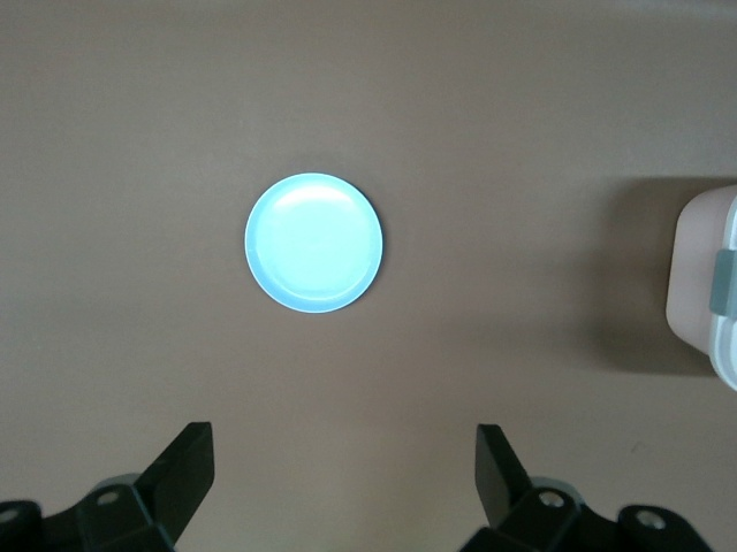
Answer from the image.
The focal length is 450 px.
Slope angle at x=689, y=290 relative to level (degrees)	83
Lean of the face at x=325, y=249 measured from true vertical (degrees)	89
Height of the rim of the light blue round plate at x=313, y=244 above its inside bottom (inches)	0.4
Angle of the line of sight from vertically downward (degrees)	10
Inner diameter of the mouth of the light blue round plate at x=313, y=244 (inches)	6.7
